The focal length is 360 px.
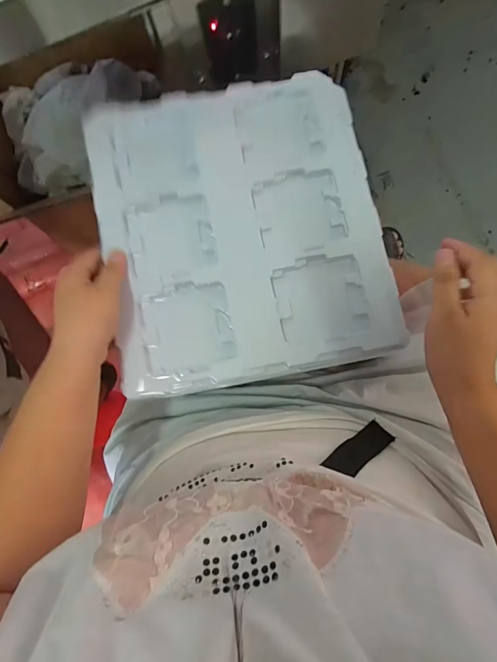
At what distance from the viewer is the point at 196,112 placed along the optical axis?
1.309 ft

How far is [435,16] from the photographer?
103.5 centimetres

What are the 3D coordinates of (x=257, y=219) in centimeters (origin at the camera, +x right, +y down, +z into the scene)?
(1.0, -11.9, 38.5)

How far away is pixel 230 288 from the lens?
372 mm

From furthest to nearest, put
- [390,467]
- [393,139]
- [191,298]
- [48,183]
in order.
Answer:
[393,139] → [48,183] → [191,298] → [390,467]

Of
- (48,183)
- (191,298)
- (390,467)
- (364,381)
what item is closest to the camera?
(390,467)

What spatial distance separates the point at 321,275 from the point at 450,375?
0.15 metres

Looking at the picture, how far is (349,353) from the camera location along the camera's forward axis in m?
0.37

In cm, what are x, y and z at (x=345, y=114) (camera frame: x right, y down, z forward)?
(10.9, -24.3, 40.6)

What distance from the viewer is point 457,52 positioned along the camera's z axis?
1.04m

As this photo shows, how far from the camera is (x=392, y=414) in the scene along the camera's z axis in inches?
15.58

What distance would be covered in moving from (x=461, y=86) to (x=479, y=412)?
45.34 inches

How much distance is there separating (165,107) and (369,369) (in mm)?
381

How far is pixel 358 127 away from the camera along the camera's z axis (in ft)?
3.38

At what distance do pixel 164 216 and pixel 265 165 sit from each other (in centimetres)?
12.4

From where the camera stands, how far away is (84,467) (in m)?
0.30

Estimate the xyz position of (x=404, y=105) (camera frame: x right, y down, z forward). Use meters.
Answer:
(0.452, -0.652, 1.047)

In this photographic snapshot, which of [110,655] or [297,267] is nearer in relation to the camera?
[110,655]

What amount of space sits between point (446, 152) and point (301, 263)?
0.91m

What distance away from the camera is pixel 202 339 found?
0.37 meters

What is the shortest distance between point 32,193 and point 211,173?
0.60 m

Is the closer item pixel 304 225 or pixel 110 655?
pixel 110 655
